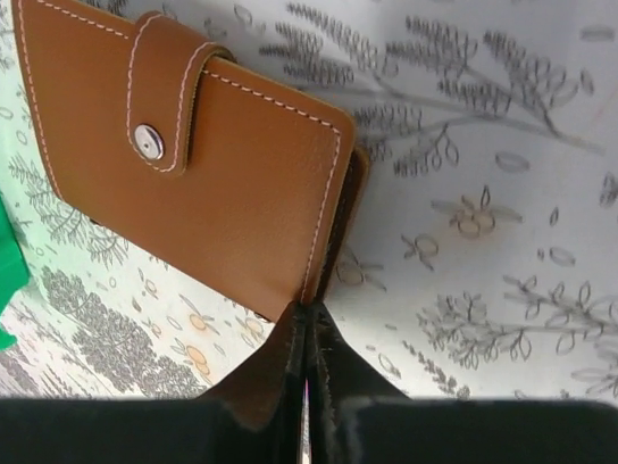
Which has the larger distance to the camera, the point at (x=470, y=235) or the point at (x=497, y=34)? The point at (x=470, y=235).
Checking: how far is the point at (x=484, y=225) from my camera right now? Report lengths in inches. 4.4 in.
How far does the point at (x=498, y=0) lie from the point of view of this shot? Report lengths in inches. 3.5 in.
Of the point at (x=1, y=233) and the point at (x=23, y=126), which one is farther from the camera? The point at (x=1, y=233).
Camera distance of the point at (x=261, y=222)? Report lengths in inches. 5.2 in.
